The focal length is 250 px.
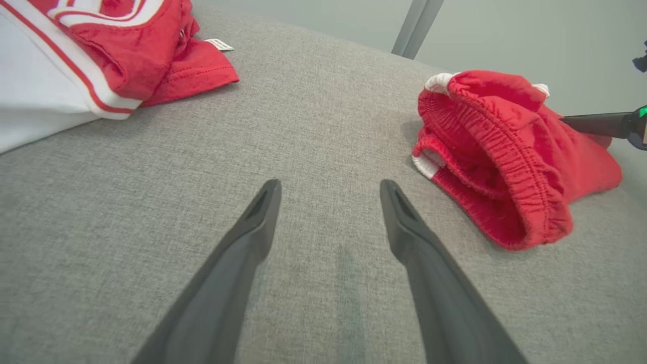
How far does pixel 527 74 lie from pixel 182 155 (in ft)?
2.84

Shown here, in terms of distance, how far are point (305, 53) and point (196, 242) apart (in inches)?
8.88

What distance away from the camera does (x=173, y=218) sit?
0.428 feet

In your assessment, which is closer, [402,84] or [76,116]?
[76,116]

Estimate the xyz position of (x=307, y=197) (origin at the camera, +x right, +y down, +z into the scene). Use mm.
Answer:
(-10, 16, 154)

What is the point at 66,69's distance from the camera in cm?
13.6

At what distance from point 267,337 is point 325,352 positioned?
28mm

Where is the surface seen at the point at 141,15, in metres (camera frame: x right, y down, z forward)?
(-0.129, -0.112, 0.168)

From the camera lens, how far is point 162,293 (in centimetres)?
11.1

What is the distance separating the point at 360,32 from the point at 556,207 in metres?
0.61

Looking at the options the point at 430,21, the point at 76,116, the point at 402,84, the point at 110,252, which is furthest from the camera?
the point at 430,21

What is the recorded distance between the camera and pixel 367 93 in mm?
243

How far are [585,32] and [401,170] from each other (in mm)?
777

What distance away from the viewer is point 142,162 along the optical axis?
14.5cm

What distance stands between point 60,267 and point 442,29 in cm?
76.6

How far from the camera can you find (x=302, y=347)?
112mm

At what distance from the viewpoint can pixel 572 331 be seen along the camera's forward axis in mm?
140

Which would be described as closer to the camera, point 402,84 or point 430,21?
point 402,84

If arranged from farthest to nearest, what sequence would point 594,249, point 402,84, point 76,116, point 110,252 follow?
point 402,84, point 594,249, point 76,116, point 110,252

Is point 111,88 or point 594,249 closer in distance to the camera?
point 111,88

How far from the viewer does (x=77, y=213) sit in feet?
0.40

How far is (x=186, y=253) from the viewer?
12.2 cm

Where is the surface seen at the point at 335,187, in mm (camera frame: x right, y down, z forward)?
(8, 9, 164)
